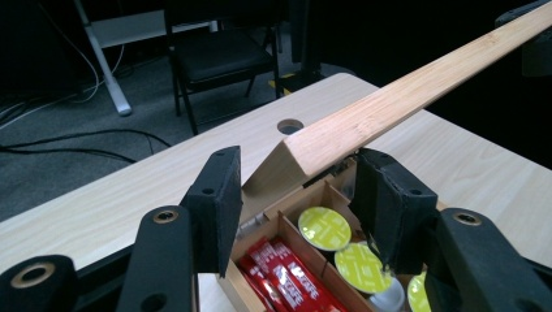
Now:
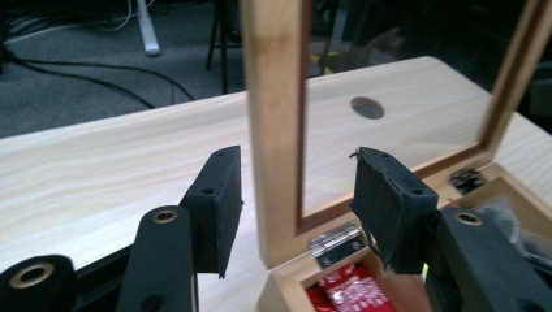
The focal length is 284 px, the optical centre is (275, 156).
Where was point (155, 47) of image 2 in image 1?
[127, 107]
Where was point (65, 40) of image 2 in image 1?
[43, 120]
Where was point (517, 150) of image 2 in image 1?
[408, 132]
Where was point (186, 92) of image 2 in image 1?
[163, 141]
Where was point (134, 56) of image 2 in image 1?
[109, 119]
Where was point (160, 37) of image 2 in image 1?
[129, 96]
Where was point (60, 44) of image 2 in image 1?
[39, 124]
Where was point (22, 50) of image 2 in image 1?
[5, 137]
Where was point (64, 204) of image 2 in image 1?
[75, 247]
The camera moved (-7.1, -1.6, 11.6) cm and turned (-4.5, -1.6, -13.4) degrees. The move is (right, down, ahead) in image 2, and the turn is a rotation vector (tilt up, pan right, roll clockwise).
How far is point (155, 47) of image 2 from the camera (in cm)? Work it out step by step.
Same point in image 1: (127, 107)
Lens distortion: small
With the camera's turn undone = (127, 107) rotated by (4.5, 1.6, 13.4) degrees = (152, 52)
Disparity in y = 52 - 47 = 5 px, too small to triangulate
Depth ≈ 146.3 cm
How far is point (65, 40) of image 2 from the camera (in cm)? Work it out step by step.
Same point in image 1: (43, 120)
Lens distortion: small
With the camera's turn undone = (43, 120) rotated by (4.5, 1.6, 13.4) degrees = (68, 46)
Disparity in y = 46 - 40 = 6 px, too small to triangulate
Depth ≈ 143.0 cm
